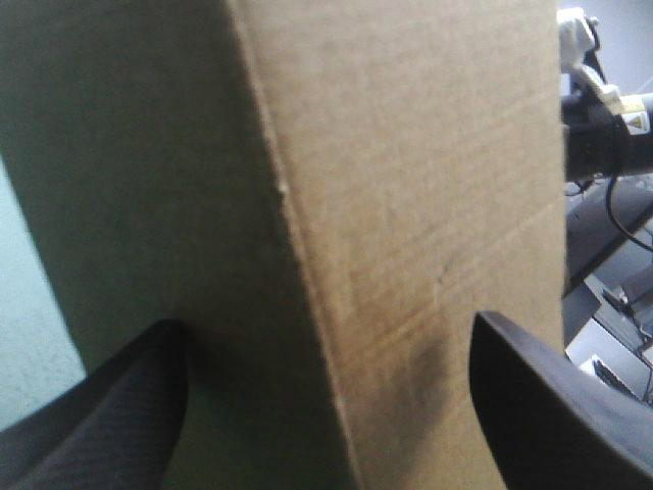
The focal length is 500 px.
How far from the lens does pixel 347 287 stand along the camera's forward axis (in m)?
0.105

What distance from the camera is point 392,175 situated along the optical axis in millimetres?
115

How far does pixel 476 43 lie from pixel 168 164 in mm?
89

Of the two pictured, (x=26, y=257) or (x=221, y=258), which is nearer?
(x=221, y=258)

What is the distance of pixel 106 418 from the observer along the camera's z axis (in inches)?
3.16

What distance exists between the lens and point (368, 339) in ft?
0.363

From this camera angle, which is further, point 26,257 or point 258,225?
point 26,257

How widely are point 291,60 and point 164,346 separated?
2.45 inches

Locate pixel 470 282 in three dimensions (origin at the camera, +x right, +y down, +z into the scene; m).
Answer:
(0.042, 0.018, 0.142)

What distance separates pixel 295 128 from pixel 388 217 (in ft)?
0.108

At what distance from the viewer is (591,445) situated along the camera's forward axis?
0.070 metres

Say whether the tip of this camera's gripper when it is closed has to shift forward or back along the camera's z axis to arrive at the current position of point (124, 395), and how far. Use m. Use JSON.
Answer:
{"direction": "back", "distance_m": 0.033}

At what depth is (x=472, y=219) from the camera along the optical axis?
142 millimetres

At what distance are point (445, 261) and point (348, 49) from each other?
0.198 ft

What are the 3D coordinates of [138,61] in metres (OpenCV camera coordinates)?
(-0.036, -0.031, 0.100)

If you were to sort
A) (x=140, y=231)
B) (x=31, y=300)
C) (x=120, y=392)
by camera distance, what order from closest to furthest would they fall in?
1. (x=120, y=392)
2. (x=140, y=231)
3. (x=31, y=300)

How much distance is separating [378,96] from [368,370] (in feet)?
0.196

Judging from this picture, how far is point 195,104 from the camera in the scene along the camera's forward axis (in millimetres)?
95

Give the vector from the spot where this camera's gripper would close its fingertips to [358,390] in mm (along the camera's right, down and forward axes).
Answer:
(6, 5, -11)

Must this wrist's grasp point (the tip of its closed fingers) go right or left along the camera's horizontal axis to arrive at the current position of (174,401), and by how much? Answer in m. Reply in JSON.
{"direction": "left", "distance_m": 0.033}

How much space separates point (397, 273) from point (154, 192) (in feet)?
0.189

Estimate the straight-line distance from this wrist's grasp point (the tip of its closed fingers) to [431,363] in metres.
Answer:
0.028

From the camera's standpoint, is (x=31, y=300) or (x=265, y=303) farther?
(x=31, y=300)

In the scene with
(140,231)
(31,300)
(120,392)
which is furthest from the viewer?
(31,300)

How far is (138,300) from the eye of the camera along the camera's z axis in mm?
130

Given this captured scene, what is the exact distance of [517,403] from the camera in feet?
0.309

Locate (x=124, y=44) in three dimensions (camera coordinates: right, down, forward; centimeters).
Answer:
(-3.9, -3.5, 10.1)
